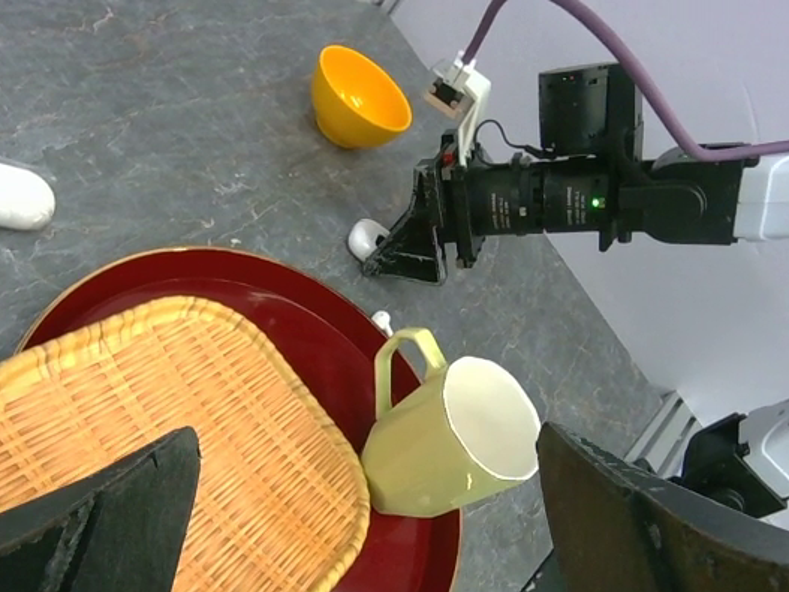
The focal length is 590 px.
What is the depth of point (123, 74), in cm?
47.8
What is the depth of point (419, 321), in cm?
55.2
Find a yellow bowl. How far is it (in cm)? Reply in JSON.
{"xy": [367, 98], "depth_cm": 62.7}
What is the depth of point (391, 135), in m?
0.590
